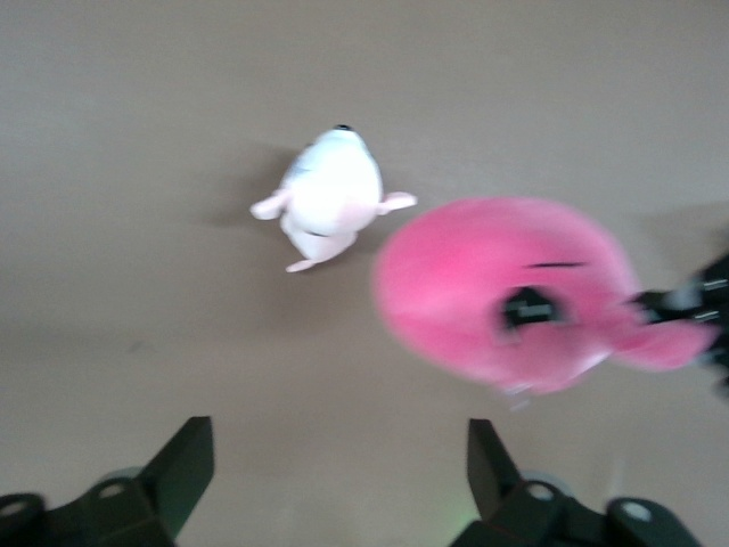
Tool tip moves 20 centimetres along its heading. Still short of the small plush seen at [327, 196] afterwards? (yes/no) yes
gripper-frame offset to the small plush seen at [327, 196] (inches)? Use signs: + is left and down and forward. [1.2, -4.6, 11.0]
